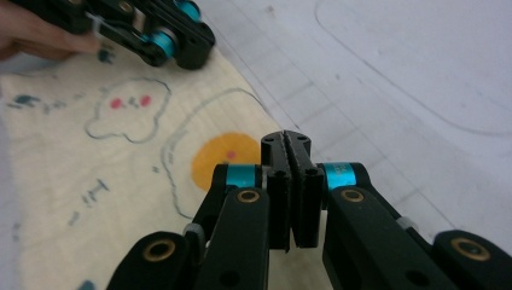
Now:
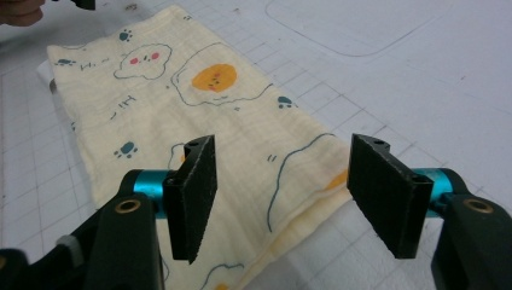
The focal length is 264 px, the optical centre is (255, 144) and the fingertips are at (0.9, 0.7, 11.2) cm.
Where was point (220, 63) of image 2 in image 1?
[237, 131]
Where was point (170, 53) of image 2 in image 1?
[167, 100]
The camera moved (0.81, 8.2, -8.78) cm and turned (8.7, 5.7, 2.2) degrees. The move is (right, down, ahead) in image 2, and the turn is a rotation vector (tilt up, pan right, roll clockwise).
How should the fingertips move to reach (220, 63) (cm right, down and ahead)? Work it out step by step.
In image 1: (237, 131)
Lens distortion: small
With the camera's turn undone = (237, 131) rotated by (-8.7, -5.7, -2.2) degrees = (210, 173)
Parallax in y = 173 − 63 = 110 px
Pixels from centre = 173 − 144 = 29 px
Depth = (focal length × move down − pixels from centre × move ahead) ÷ parallax = (264 × 8.2 − 29 × (-8.78)) ÷ 110 = (2164.8 − (-254.62)) ÷ 110 = 2419.42 ÷ 110 = 22.0 cm
Right of the camera = (x − centre x) × depth ÷ focal length = (220 − 255) × 22.0 ÷ 264 = -2.9 cm
Down from the camera = (y − centre y) × depth ÷ focal length = (63 − 144) × 22.0 ÷ 264 = -6.8 cm
Offset = (right, down, depth) − fingertips = (-2.9, -6.8, 22.0) − (0.9, 0.7, 11.2) = (-3.8, -7.5, 10.8) cm
If I closed now, would that point be between the fingertips? no
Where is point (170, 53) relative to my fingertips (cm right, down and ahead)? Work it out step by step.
In image 1: (167, 100)
Lens distortion: small
With the camera's turn undone = (167, 100) rotated by (-8.7, -5.7, -2.2) degrees = (137, 144)
Parallax in y = 144 − 53 = 91 px
Pixels from centre = 144 − 144 = 0 px
Depth = (focal length × move down − pixels from centre × move ahead) ÷ parallax = (264 × 8.2 − 0 × (-8.78)) ÷ 91 = (2164.8 − 0) ÷ 91 = 2164.8 ÷ 91 = 23.8 cm
Right of the camera = (x − centre x) × depth ÷ focal length = (170 − 255) × 23.8 ÷ 264 = -7.7 cm
Down from the camera = (y − centre y) × depth ÷ focal length = (53 − 144) × 23.8 ÷ 264 = -8.2 cm
Offset = (right, down, depth) − fingertips = (-7.7, -8.2, 23.8) − (0.9, 0.7, 11.2) = (-8.6, -8.9, 12.6) cm
If I closed now, would that point be between the fingertips? no
